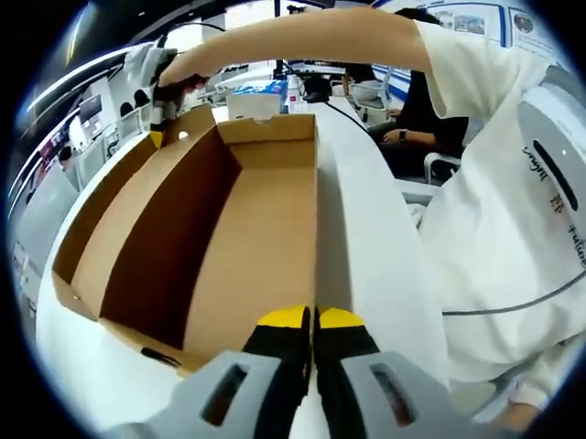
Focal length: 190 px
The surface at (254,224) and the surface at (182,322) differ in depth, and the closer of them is the surface at (182,322).
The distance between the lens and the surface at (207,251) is 20 cm.
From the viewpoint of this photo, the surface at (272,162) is 29 cm away.
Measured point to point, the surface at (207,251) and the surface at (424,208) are 36 cm apart.
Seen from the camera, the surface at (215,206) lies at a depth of 24 cm.
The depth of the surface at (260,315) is 16 cm.
